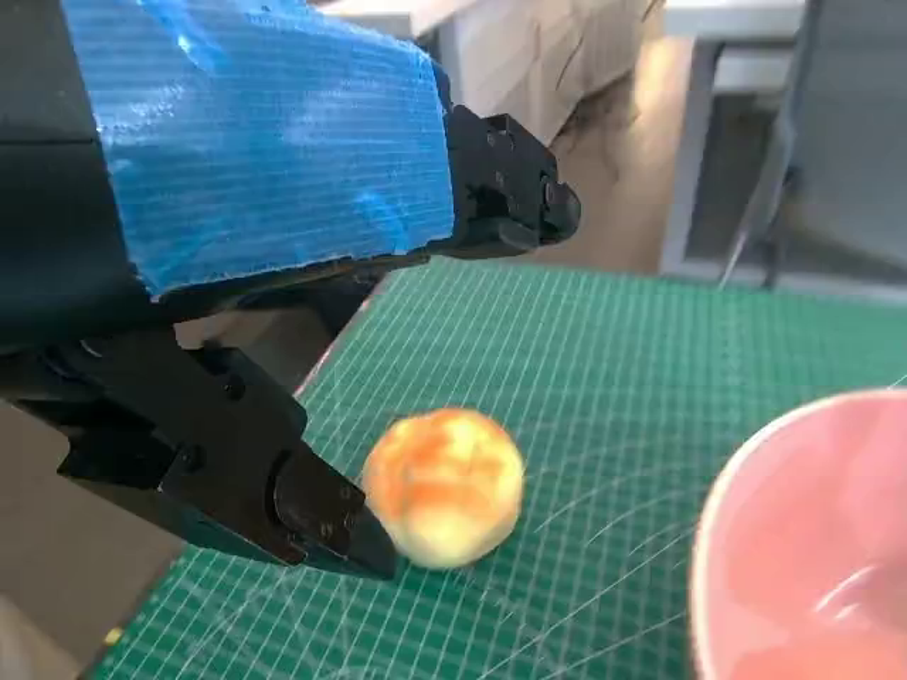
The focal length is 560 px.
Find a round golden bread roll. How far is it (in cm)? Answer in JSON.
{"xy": [442, 486], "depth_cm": 24.6}
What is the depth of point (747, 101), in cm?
104.8
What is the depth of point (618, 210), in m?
1.937
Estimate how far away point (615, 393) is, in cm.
33.8
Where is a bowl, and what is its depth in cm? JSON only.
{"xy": [809, 553], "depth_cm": 21.2}
